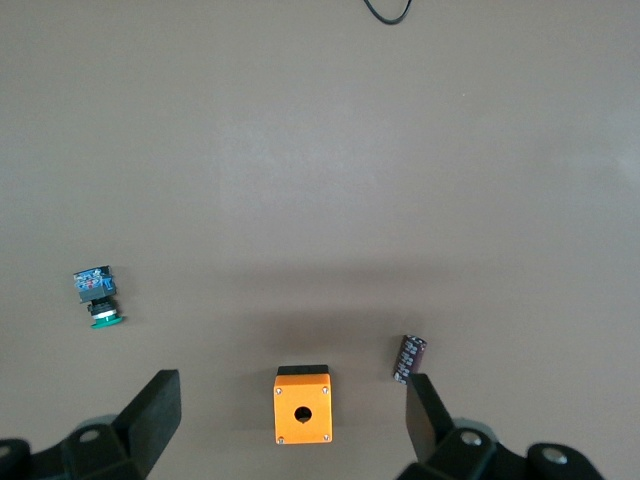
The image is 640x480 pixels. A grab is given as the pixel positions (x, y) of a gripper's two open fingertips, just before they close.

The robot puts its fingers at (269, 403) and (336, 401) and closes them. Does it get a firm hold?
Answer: Yes

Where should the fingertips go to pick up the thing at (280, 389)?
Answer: [[269, 403], [336, 401]]

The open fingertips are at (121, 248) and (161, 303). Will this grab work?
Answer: No

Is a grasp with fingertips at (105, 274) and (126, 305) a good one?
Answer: No

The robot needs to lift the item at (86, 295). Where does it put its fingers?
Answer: [[98, 262], [118, 325]]

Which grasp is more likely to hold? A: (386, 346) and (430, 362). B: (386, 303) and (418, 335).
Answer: A

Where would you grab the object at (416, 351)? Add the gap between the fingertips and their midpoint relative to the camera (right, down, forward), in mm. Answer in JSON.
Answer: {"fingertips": [[395, 343], [425, 355]], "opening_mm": 46, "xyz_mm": [123, 151, 542]}

